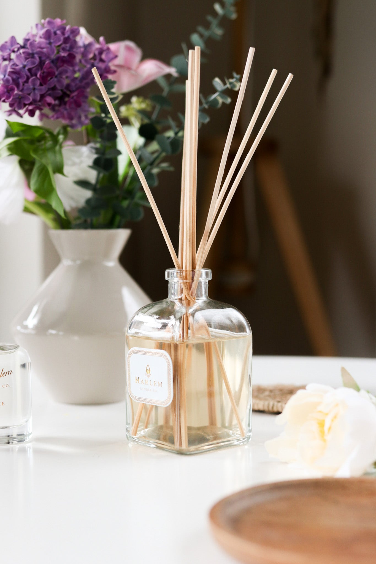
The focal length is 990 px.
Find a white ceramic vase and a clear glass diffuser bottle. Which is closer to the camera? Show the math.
White ceramic vase: pixel (82, 319), depth ≈ 69.7 cm
Clear glass diffuser bottle: pixel (188, 370), depth ≈ 57.5 cm
Depths: 57.5 < 69.7
Closer to the camera: clear glass diffuser bottle
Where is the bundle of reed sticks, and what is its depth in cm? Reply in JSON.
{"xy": [188, 221], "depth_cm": 58.7}
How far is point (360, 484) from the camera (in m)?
0.490
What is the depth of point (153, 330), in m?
0.590
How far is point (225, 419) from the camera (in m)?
0.592
